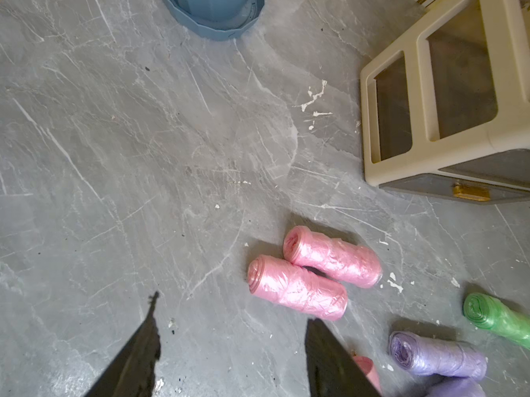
Query: Mirror the photo across its vertical centre line. From the pink roll at (x=283, y=283), which way is the green roll at (x=486, y=311) now, left or right?
A) right
B) left
Result: B
Query: Which sits closer to the frame's left border: the pink roll at (x=283, y=283) or the green roll at (x=486, y=311)?
A) the pink roll
B) the green roll
Result: A
